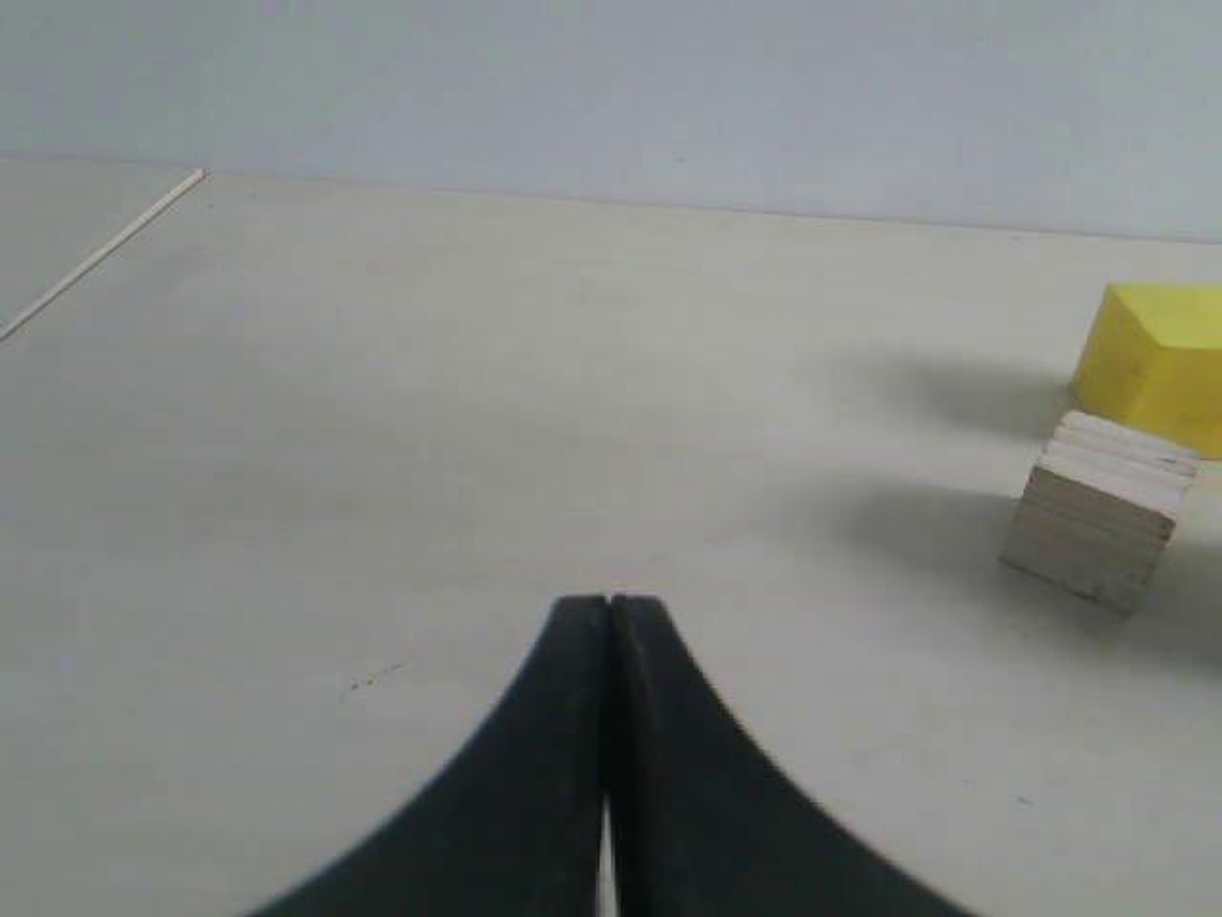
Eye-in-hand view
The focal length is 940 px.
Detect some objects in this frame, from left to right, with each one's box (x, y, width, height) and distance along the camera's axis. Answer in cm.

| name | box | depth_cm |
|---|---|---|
| wooden block | [1001, 411, 200, 202] | 34.9 |
| yellow block | [1073, 285, 149, 173] | 41.6 |

